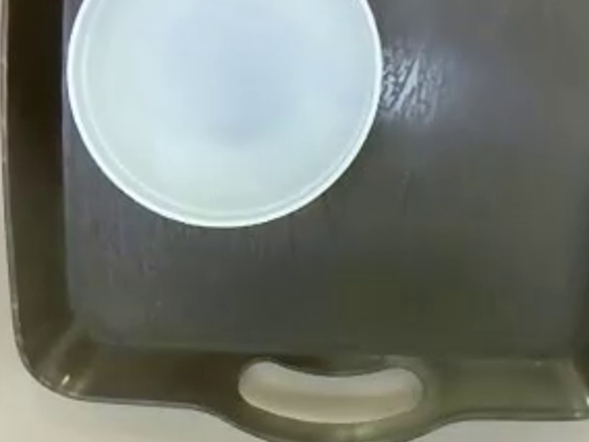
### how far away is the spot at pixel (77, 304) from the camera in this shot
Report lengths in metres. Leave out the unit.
0.344

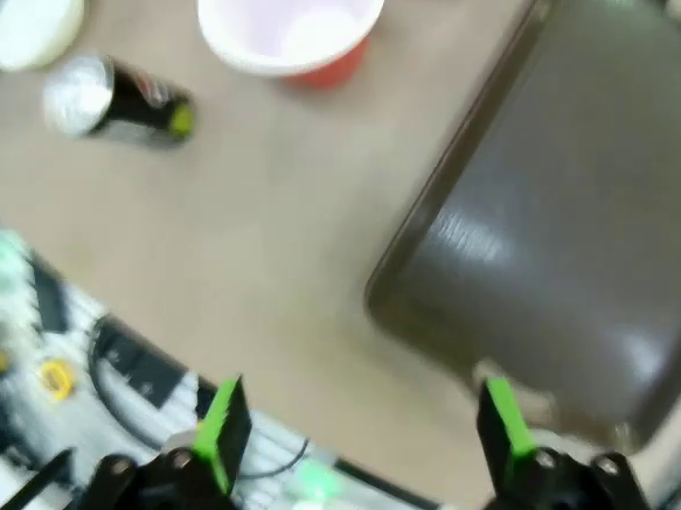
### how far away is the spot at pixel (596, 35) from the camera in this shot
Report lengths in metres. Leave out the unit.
0.258

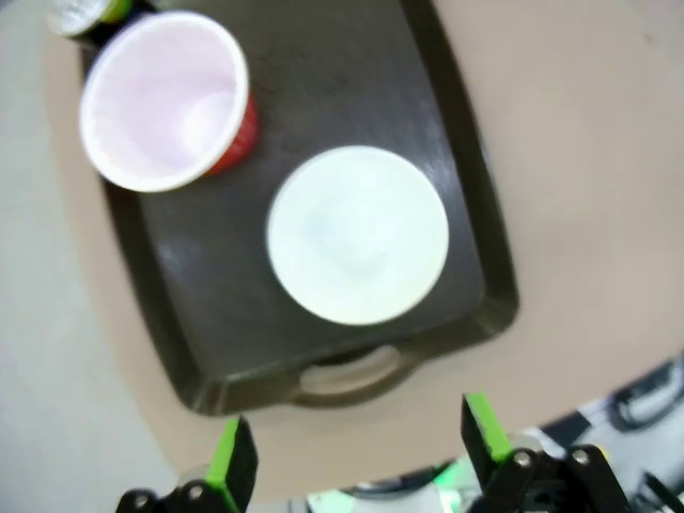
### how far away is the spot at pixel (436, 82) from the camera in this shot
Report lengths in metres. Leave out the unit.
0.269

